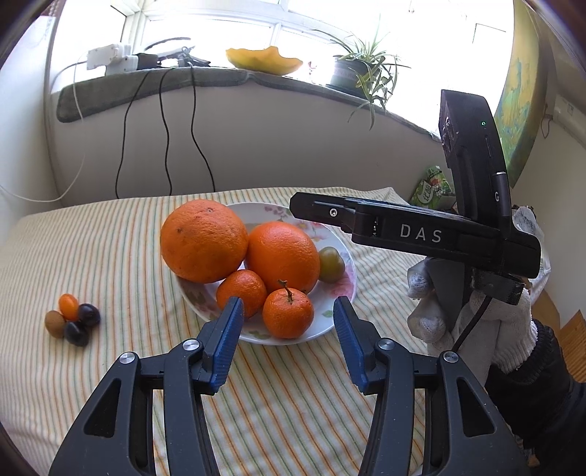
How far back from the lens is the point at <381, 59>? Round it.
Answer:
Roughly 0.37 metres from the viewpoint.
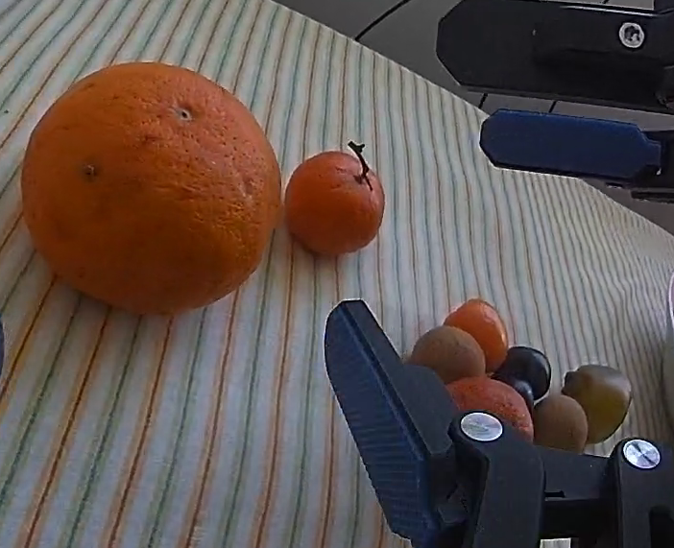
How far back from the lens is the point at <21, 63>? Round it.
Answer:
Roughly 0.19 metres from the viewpoint.
